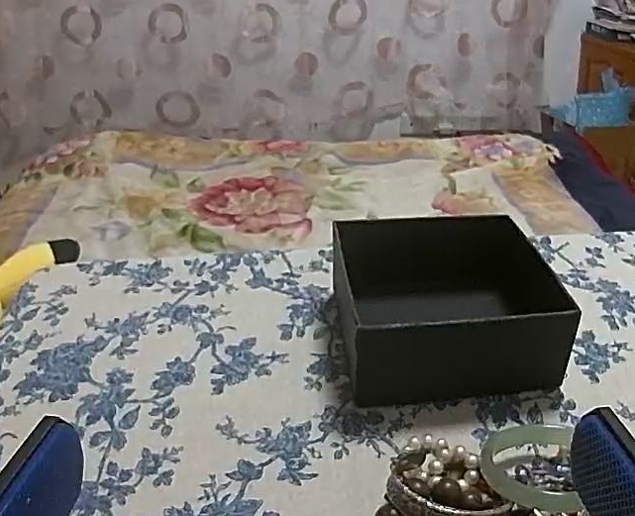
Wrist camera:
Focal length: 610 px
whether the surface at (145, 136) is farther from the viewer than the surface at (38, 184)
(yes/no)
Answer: yes
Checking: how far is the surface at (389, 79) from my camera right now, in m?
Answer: 2.21m
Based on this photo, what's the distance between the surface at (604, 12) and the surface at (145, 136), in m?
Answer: 1.82m
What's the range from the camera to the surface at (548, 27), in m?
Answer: 2.16m
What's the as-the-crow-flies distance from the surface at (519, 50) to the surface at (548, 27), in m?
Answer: 0.17m
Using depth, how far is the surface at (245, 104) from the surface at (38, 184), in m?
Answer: 1.06m
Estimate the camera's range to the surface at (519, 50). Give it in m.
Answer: 2.17m
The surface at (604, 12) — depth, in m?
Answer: 2.09m
